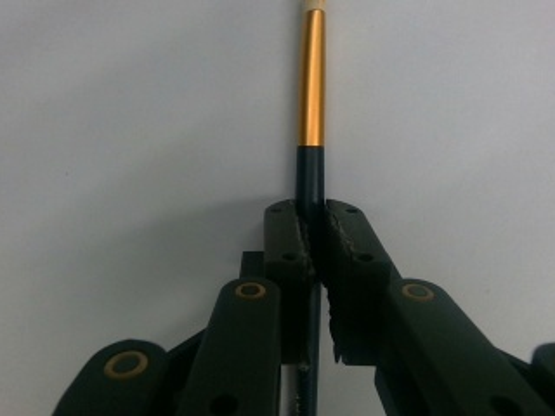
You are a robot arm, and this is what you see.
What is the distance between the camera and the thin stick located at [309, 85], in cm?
It's roughly 10.7 cm from the lens.
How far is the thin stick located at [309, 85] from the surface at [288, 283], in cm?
Around 6.0 cm.
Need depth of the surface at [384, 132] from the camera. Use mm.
About 113 mm from the camera.
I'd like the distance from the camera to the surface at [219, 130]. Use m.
It's roughly 0.110 m from the lens.
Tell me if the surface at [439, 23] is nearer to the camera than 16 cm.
yep
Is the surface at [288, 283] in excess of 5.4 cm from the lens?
yep
